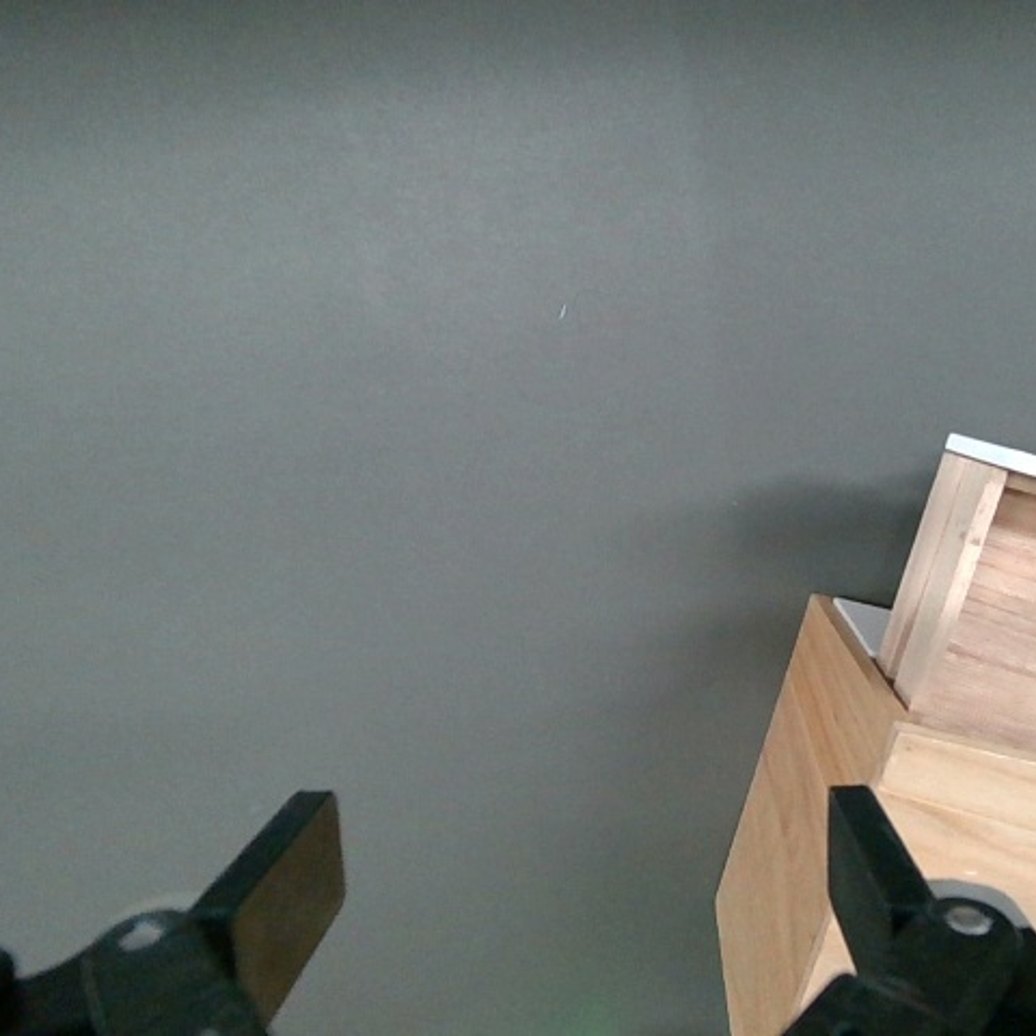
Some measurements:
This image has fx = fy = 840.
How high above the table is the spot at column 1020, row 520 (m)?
0.124 metres
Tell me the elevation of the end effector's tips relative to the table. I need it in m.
0.413 metres
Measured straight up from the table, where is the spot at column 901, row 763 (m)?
0.211 metres
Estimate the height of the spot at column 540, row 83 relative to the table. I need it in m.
0.000 metres
